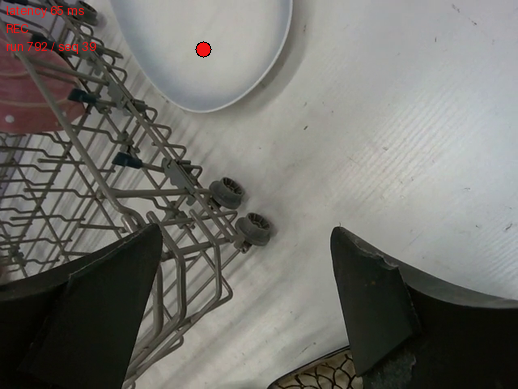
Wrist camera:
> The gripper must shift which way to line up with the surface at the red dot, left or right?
Hmm, left.
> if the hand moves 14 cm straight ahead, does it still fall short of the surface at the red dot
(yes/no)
yes
